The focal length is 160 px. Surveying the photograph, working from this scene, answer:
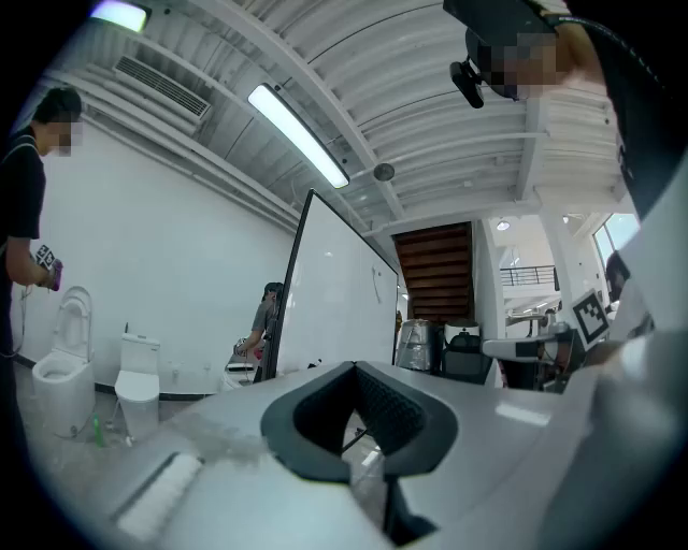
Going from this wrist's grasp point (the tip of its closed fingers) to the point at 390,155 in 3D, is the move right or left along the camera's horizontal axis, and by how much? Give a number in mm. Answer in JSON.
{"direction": "right", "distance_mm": 440}

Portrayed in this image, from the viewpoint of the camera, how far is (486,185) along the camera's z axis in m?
1.422

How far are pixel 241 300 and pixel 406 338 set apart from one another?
2617mm

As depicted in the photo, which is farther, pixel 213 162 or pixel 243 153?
pixel 243 153

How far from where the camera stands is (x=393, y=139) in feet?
4.064

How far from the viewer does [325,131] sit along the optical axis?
1258mm

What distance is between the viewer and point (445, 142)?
1153mm

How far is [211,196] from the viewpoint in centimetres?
151.6

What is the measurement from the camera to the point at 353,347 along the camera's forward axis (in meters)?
0.879

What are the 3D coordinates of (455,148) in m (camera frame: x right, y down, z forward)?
(1.074, -1.292, 1.183)

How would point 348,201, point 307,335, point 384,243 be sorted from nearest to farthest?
point 307,335 < point 348,201 < point 384,243

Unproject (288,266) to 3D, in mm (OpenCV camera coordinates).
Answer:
(-212, -40, 566)

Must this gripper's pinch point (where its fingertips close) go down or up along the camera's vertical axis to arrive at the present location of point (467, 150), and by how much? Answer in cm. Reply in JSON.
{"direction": "up", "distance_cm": 133.5}

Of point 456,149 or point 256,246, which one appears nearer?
point 456,149

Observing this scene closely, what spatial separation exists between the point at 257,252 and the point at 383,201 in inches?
73.21

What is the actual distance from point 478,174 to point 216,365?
375.2 cm

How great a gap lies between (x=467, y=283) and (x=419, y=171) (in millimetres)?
2068

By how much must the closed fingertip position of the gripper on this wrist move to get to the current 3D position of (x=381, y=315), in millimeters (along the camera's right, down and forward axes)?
(250, 232, 1098)

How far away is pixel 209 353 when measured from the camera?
4.701 feet

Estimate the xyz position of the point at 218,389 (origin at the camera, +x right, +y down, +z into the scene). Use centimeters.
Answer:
(-155.7, 135.4, 142.8)

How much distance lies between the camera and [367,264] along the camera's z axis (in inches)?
41.71

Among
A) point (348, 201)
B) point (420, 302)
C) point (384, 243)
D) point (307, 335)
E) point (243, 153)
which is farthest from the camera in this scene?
point (420, 302)

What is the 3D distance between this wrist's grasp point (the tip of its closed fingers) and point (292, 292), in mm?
506

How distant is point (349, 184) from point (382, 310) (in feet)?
5.249

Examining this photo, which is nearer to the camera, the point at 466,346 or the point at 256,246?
the point at 466,346

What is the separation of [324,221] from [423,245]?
212.4 centimetres

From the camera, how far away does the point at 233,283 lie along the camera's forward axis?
176.6 cm
